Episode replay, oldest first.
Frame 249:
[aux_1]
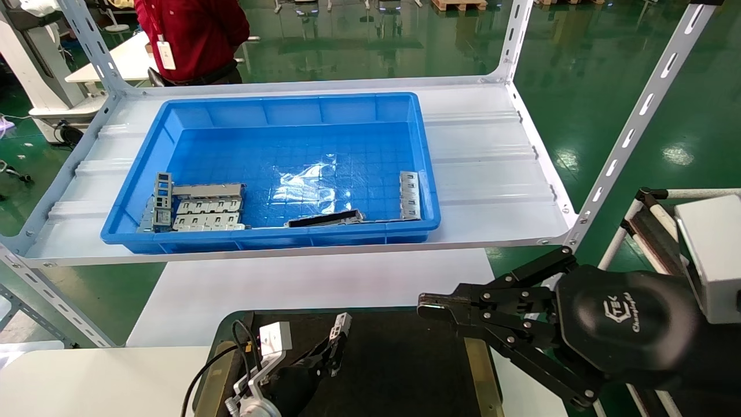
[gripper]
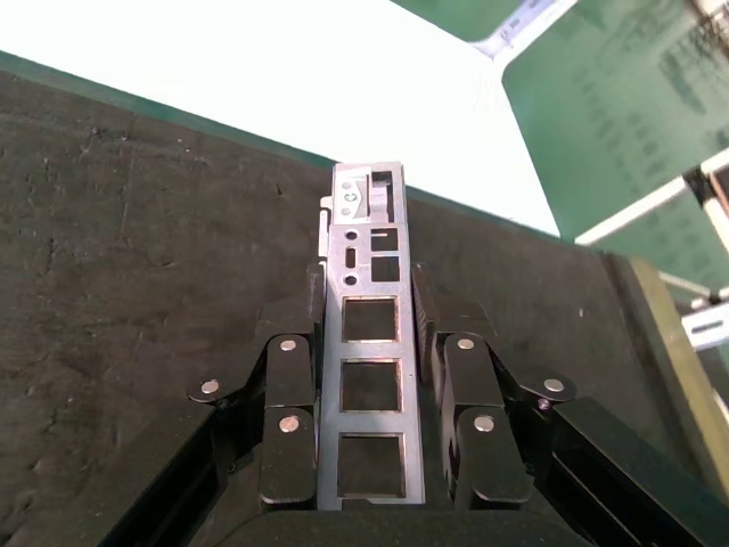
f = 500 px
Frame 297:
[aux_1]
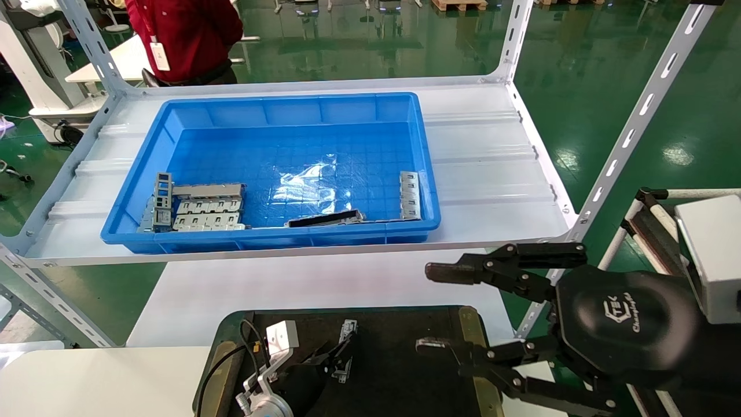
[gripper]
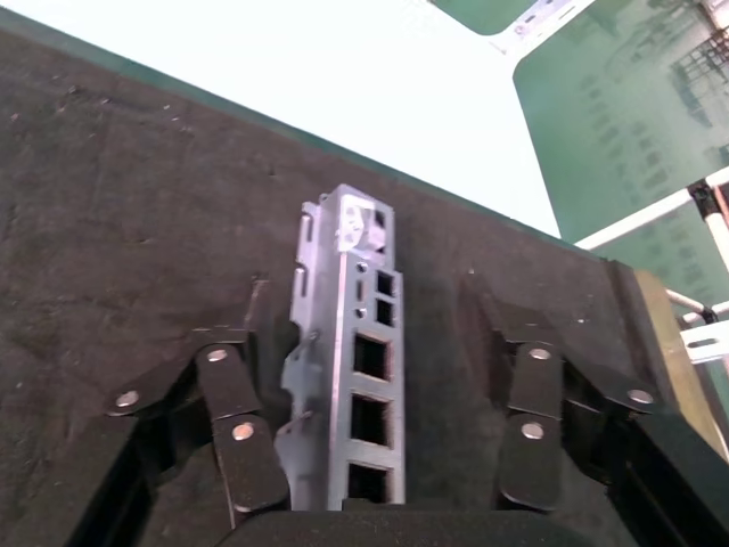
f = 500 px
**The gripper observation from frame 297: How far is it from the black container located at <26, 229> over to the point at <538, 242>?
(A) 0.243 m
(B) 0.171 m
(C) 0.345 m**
(A) 0.243 m

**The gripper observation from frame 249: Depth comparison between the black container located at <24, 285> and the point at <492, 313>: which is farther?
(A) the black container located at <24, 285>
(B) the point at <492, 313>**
(B) the point at <492, 313>

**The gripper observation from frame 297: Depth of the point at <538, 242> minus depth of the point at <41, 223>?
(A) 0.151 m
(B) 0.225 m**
(A) 0.151 m

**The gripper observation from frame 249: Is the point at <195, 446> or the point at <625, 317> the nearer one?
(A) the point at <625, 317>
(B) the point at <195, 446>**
(B) the point at <195, 446>

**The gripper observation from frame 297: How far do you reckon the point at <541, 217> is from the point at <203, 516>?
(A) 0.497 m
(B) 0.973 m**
(A) 0.497 m

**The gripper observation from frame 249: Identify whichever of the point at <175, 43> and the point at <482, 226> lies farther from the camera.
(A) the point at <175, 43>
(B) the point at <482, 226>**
(A) the point at <175, 43>

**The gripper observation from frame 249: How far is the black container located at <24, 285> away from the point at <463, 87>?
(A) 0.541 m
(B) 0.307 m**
(A) 0.541 m

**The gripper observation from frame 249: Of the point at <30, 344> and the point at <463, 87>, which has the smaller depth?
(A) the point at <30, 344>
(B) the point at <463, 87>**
(A) the point at <30, 344>

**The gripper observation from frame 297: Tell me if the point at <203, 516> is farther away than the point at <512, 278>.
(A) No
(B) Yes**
(A) No

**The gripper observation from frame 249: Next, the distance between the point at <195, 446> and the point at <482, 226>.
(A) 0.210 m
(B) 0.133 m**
(A) 0.210 m

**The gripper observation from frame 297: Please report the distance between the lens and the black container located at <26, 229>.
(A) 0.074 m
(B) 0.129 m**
(B) 0.129 m

